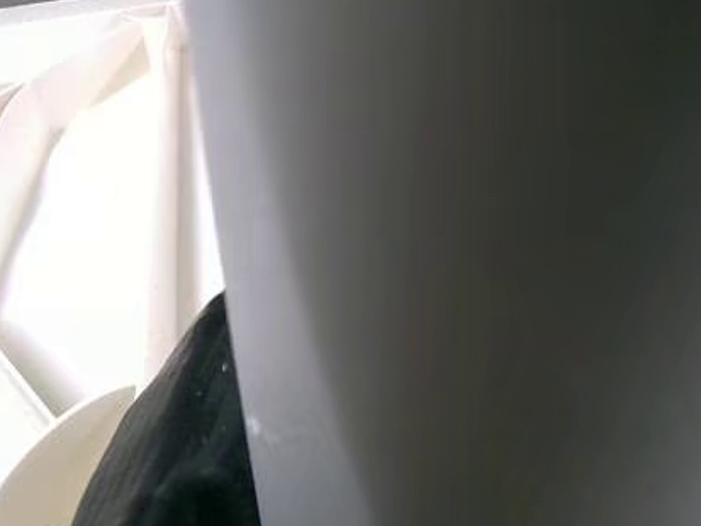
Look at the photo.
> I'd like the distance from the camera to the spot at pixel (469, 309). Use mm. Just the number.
54
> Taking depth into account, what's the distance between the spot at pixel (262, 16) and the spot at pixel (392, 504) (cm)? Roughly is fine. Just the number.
5
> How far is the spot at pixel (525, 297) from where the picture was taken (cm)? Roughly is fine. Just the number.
5
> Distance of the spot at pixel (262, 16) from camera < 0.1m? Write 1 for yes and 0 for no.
1
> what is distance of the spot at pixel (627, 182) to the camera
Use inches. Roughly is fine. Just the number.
2
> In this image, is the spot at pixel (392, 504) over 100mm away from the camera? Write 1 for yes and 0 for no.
0
